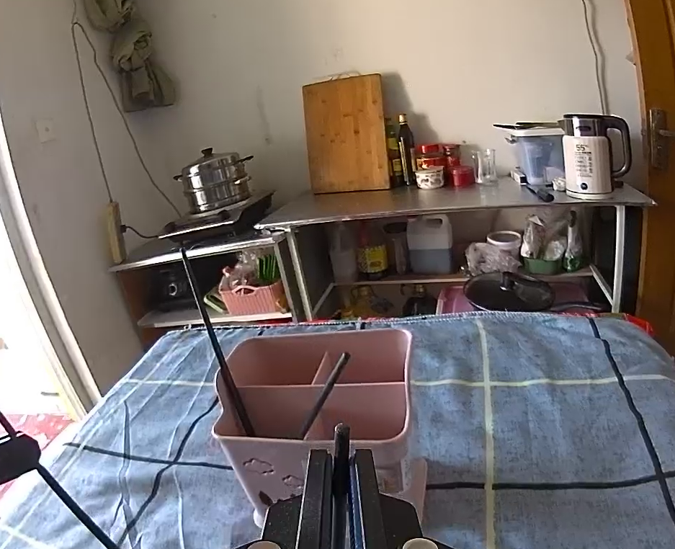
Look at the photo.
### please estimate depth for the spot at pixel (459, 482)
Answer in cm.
Approximately 34.7 cm.

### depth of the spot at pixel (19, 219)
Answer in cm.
It's about 123.3 cm away.

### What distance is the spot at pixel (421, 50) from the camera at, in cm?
149.1 cm, roughly.

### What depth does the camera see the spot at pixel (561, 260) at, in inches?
It's about 57.5 in away.

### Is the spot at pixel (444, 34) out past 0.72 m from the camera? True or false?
True.

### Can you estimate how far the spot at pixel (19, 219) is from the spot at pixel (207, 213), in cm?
Best guess: 68.9 cm.

